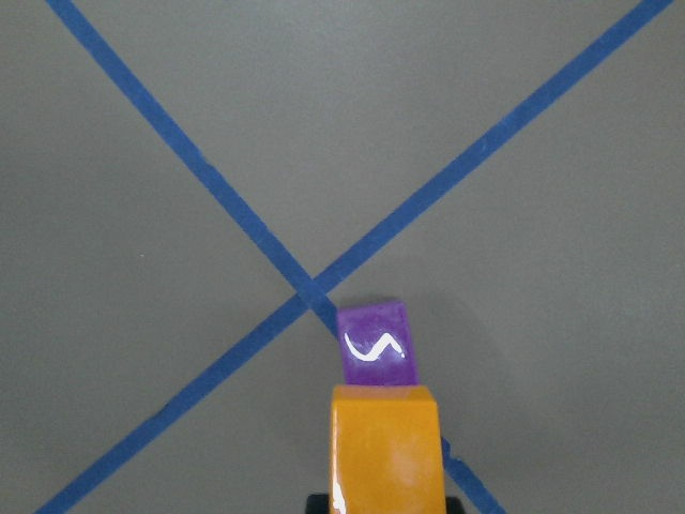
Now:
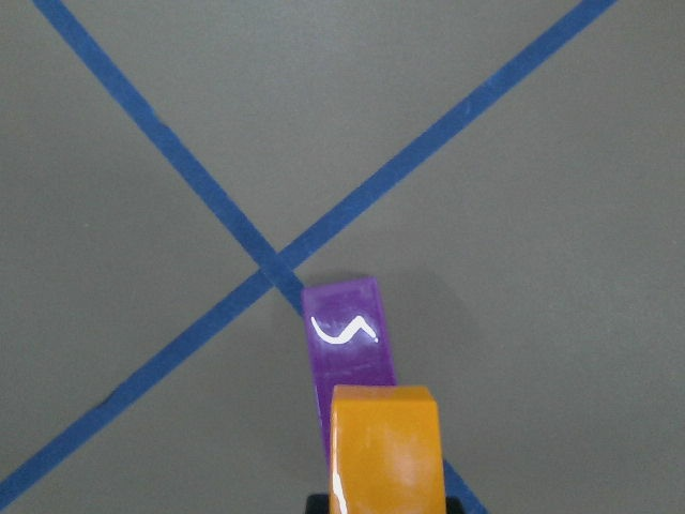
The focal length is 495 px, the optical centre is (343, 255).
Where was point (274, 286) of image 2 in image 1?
[310, 309]
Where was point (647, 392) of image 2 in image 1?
[652, 404]
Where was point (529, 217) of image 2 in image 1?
[541, 244]
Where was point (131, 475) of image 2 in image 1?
[183, 479]
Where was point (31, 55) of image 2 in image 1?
[91, 104]
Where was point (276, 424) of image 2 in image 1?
[313, 433]
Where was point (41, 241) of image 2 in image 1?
[101, 270]
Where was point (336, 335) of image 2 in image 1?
[367, 353]
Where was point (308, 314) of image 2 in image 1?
[342, 334]
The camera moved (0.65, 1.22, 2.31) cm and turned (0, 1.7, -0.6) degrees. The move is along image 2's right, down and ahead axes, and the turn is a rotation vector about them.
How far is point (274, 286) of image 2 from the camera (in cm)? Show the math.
In image 1: (310, 309)
Lens distortion: small
Corrected for the turn = (310, 309) rotated by (0, -1.7, 0.6) degrees = (295, 309)
Shift in y = 309 - 286 = 23 px
Pixels from centre = 309 - 255 = 54 px
Depth = (focal length * move down - pixels from centre * move ahead) / shift = (495 * 1.22 - 54 * 2.31) / 23 = (603.9 - 124.74) / 23 = 479.16 / 23 = 20.8 cm
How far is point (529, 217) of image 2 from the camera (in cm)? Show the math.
In image 1: (541, 244)
Lens distortion: small
Corrected for the turn = (541, 244) rotated by (0, -1.7, 0.6) degrees = (524, 246)
Shift in y = 246 - 217 = 29 px
Pixels from centre = 246 - 255 = -9 px
Depth = (focal length * move down - pixels from centre * move ahead) / shift = (495 * 1.22 - (-9) * 2.31) / 29 = (603.9 - (-20.79)) / 29 = 624.69 / 29 = 21.5 cm
